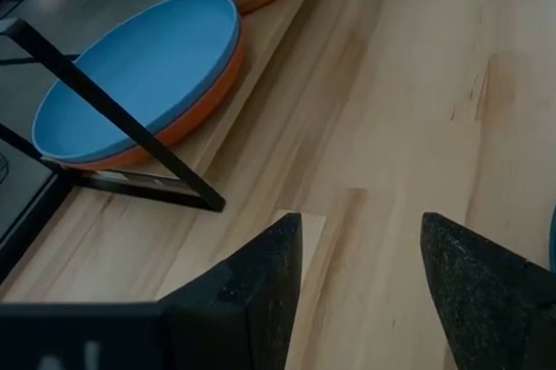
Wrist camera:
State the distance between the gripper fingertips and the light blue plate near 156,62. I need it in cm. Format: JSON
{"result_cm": 31.1}
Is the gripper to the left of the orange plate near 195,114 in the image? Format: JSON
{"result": false}
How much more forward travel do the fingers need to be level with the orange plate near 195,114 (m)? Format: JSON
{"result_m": 0.185}
